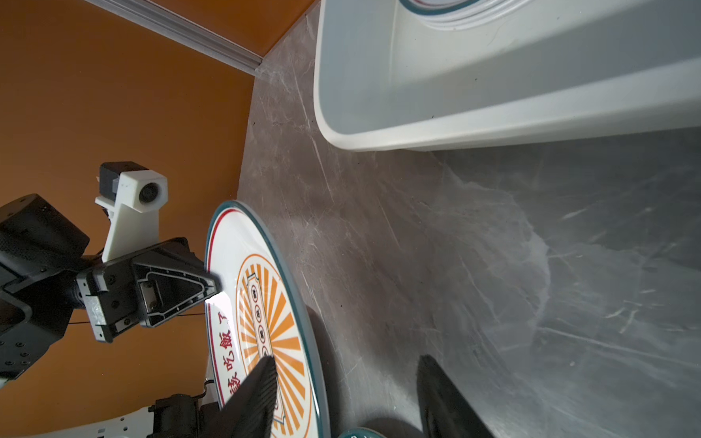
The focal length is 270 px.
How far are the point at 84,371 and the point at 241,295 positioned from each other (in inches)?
29.78

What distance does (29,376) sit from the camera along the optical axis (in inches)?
22.84

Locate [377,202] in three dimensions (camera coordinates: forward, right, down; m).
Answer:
(0.283, 0.028, -0.017)

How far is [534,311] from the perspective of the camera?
6.41 inches

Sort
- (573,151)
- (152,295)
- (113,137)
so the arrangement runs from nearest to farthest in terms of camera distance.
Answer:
(573,151) < (152,295) < (113,137)

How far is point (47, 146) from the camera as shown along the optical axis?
1.806 ft

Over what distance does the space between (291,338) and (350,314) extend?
0.154 metres

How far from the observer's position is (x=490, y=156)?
194 mm

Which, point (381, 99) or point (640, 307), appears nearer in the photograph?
point (640, 307)

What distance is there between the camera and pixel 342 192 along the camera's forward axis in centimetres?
33.6

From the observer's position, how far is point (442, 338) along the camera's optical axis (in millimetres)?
208

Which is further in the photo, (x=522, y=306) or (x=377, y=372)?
(x=377, y=372)

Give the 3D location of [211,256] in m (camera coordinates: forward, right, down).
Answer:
(0.234, -0.123, 0.031)

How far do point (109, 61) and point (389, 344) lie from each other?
31.84 inches

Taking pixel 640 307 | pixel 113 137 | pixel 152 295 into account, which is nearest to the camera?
pixel 640 307

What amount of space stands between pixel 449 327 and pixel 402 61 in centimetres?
23.0

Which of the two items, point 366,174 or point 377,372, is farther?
point 366,174

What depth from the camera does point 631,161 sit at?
13.8cm

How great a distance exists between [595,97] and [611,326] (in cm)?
11.9

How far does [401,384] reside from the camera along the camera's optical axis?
9.16 inches

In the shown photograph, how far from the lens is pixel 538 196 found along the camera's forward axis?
0.168 metres

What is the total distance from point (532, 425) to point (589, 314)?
0.229 feet

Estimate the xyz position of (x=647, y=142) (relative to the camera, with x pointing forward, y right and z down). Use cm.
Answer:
(13.4, 14.6, -3.5)
